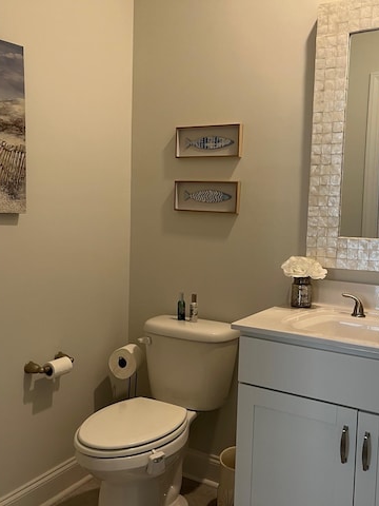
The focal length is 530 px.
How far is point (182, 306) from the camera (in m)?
2.359
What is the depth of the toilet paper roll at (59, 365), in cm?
213.1
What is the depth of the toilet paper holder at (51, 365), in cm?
210.3
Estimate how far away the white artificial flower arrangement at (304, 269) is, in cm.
203.1
